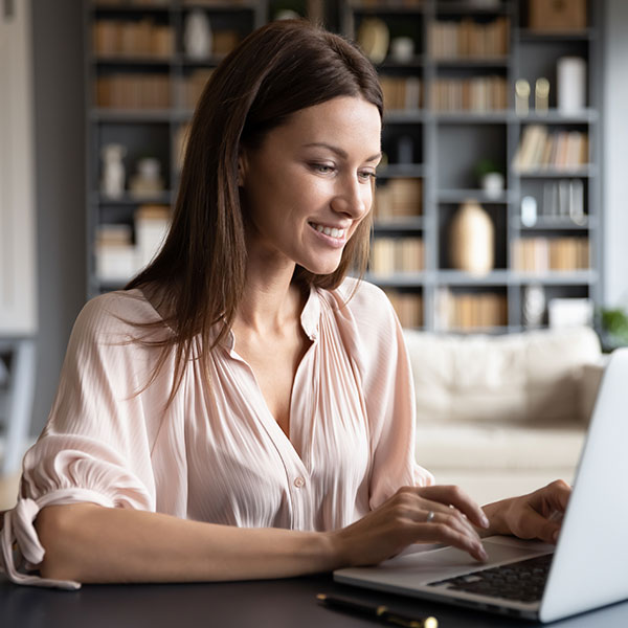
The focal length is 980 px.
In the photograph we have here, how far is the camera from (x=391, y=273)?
646 cm

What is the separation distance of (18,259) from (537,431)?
3678mm

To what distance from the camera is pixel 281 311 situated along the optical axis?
1.48 meters

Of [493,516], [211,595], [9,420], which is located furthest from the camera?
[9,420]

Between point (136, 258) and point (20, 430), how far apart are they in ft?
4.71

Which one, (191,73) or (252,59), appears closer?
(252,59)

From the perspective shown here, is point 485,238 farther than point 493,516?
Yes

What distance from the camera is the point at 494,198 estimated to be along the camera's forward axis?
6387 mm

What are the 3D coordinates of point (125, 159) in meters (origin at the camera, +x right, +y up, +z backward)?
(-1.25, 1.02, -6.53)

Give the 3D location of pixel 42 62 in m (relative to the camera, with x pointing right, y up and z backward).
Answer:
(-1.76, 1.63, -6.37)

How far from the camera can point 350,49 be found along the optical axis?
1343mm

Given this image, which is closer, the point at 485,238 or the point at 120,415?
the point at 120,415

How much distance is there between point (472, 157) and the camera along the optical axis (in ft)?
21.7

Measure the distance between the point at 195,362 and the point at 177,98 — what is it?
5261 mm

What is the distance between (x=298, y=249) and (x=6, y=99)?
544 centimetres

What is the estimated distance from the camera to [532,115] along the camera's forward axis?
639 centimetres

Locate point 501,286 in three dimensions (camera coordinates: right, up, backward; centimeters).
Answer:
(127, 19, -665)

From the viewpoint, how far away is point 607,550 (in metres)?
0.85

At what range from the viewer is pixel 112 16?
21.1ft

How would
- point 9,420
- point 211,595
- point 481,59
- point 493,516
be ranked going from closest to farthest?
point 211,595 < point 493,516 < point 9,420 < point 481,59

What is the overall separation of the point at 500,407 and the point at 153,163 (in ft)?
10.1

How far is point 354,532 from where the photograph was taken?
1.03m

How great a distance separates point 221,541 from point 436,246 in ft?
18.9
